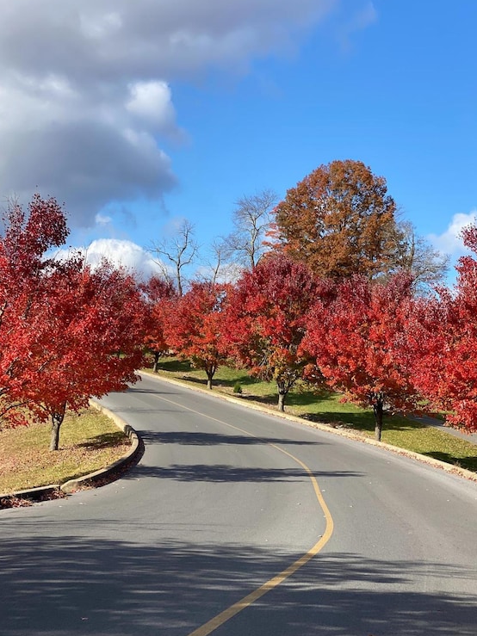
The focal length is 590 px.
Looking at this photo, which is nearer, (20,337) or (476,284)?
(20,337)

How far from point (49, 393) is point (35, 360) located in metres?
0.84

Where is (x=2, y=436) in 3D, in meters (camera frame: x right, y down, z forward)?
(-10.58, 5.32, 26.52)

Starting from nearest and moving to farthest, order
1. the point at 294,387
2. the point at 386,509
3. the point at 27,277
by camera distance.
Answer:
the point at 386,509
the point at 27,277
the point at 294,387

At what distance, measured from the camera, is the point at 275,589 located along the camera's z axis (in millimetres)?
6206

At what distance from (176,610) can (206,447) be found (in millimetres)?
13811

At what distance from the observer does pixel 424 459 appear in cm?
1955

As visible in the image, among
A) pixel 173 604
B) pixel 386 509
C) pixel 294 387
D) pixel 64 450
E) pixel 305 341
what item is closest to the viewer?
pixel 173 604

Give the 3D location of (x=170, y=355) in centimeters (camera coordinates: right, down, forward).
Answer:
(-717, 388, 6181)

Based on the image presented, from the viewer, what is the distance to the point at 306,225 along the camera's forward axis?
4703cm

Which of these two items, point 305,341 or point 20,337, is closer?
point 20,337

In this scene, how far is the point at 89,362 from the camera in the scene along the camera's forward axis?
16.1m

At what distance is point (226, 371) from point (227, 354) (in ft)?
40.6

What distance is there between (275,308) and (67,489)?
21.3 meters

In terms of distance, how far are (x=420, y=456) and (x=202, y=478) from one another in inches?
365

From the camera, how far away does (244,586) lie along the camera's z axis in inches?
247

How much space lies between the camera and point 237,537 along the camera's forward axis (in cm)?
864

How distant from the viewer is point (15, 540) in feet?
26.5

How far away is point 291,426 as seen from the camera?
88.6 ft

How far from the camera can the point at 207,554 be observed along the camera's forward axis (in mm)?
7574

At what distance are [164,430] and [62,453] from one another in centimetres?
411

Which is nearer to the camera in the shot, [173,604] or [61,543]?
[173,604]

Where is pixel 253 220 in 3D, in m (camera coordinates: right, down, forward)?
(1.54, -9.94, 60.05)
